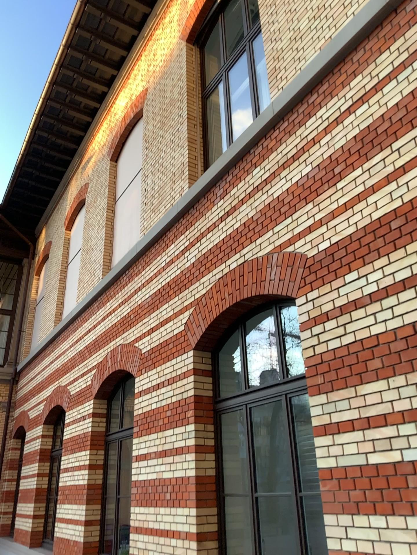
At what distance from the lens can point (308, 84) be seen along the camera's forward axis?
4.20 meters

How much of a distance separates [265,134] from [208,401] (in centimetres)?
283

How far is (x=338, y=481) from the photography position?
9.98 ft

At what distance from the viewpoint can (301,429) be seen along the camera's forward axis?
12.4 ft

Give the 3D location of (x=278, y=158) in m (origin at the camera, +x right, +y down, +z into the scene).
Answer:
(0.67, -1.08, 4.36)

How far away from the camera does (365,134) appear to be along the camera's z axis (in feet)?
11.4

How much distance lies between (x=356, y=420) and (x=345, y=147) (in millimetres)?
2054

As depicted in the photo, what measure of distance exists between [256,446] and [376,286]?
1.98 meters

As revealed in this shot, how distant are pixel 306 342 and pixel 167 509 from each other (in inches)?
94.8

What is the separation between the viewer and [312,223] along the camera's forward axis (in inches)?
149

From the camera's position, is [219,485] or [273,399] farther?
[219,485]

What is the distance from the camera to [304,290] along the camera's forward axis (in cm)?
374

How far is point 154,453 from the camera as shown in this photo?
493 centimetres

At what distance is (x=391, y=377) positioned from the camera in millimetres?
2863

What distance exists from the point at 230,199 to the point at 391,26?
2.17 m

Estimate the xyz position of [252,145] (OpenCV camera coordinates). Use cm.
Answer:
(46, -132, 479)

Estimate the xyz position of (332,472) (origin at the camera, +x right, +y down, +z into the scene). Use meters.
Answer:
(0.84, 1.36, 3.11)

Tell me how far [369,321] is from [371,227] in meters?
0.66

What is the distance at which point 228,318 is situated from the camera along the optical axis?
4.75 metres
